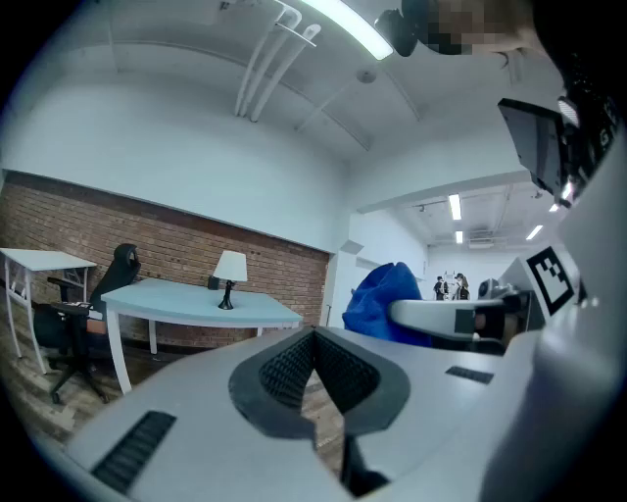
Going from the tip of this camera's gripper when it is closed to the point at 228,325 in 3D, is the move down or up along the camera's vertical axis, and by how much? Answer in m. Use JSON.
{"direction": "down", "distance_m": 0.364}

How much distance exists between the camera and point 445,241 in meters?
4.623

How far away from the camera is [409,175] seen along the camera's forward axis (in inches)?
61.65

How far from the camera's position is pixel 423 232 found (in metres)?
4.546

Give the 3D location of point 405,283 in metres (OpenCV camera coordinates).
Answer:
(0.099, 0.033, 0.141)

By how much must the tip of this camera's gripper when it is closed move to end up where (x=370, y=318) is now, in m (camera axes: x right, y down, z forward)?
(0.051, 0.013, 0.027)

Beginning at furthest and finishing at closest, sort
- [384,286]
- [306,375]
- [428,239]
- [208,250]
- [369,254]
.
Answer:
[428,239] > [369,254] > [208,250] > [384,286] > [306,375]

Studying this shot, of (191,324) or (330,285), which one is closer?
(191,324)

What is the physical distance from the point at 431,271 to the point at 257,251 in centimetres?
664.1

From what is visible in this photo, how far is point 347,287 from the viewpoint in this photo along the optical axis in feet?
7.331

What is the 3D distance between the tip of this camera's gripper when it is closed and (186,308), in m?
0.964

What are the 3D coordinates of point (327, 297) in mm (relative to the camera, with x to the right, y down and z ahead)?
(223, 669, 2140)

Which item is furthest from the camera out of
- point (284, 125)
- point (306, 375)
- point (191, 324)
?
point (284, 125)

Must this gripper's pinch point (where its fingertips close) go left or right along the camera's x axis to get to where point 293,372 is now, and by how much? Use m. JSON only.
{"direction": "left", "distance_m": 0.020}

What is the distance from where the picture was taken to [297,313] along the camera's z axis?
6.310ft

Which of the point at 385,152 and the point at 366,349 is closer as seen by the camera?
the point at 366,349

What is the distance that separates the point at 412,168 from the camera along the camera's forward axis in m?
1.540

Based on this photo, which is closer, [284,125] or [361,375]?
[361,375]

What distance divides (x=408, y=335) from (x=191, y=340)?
1.930 meters

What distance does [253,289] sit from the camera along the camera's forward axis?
1588mm

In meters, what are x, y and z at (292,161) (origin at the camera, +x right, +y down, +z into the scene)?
(-0.276, -1.244, 1.809)

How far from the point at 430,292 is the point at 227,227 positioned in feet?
22.797

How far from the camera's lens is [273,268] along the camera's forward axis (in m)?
1.756

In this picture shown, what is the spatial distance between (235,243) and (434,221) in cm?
505.0

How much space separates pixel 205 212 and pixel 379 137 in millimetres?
2790

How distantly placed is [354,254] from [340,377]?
2.387m

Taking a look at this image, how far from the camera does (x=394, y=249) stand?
11.276ft
